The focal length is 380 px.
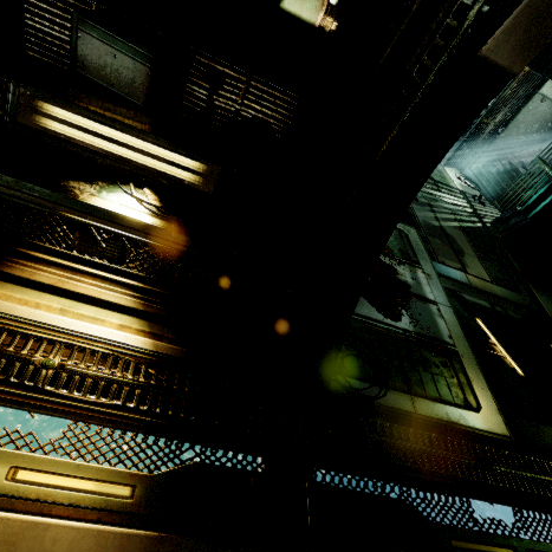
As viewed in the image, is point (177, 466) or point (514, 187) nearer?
point (177, 466)

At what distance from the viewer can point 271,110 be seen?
170 inches

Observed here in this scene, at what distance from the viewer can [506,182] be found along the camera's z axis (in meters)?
12.6

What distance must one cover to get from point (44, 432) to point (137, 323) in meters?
2.19

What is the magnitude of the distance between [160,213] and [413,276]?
3.53m

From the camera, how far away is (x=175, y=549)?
6.29ft

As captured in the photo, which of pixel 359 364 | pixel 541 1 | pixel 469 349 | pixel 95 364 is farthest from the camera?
pixel 469 349

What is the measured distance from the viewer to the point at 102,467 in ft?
6.55

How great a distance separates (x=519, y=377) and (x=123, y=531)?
199 inches

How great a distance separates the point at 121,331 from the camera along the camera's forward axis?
2.70m

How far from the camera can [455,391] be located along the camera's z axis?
154 inches

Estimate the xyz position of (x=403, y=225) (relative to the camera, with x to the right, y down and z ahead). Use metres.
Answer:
(2.01, -0.77, 6.29)

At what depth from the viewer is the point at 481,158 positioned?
44.2 feet

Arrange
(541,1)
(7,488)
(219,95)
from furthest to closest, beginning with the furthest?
(219,95) > (541,1) > (7,488)

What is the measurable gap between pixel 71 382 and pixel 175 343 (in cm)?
79

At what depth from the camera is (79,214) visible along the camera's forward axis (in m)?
2.84

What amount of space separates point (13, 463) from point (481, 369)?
4.49m

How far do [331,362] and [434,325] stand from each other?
216 centimetres

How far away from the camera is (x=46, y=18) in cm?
374

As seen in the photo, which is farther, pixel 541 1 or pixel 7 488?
pixel 541 1

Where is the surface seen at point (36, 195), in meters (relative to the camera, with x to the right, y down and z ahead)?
(-1.80, -0.59, 2.75)

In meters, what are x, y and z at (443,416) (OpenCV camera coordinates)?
(1.56, 1.34, 3.58)

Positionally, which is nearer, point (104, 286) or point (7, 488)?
point (7, 488)
